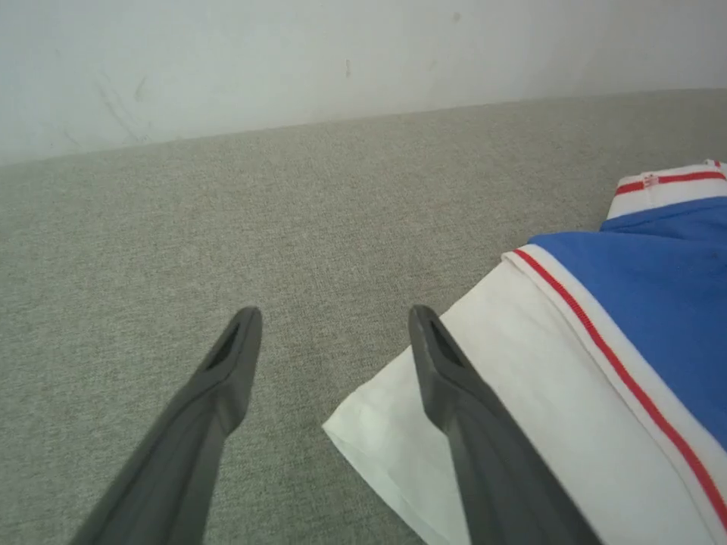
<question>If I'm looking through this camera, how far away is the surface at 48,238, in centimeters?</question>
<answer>21.3 cm</answer>
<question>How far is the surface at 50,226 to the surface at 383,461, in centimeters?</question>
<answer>23.7 cm</answer>
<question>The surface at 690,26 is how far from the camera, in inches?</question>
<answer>19.8 in</answer>
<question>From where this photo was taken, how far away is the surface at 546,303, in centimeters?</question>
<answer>18.1 cm</answer>
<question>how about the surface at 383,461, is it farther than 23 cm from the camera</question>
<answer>no</answer>
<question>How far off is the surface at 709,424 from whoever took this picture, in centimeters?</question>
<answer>13.8 cm</answer>
